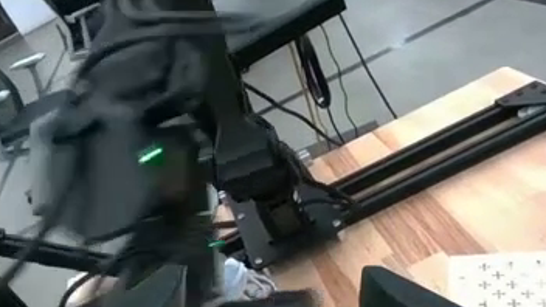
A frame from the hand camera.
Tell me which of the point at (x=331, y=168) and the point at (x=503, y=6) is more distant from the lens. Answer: The point at (x=503, y=6)
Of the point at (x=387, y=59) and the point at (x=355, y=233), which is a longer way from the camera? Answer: The point at (x=387, y=59)
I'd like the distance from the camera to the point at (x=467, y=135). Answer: 27.5 inches
